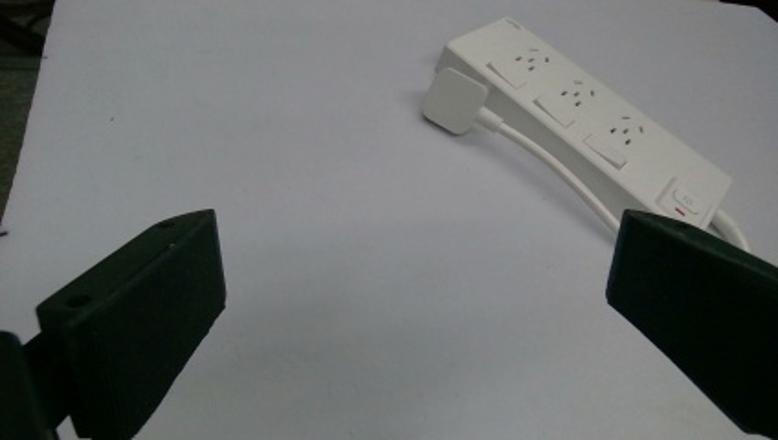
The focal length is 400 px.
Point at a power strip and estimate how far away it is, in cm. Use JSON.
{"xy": [507, 76], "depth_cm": 28.8}
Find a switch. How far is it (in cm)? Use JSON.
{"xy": [608, 151], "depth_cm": 26.7}
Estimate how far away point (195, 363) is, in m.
0.171
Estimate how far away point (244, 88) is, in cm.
26.2
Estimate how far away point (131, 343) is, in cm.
6.2
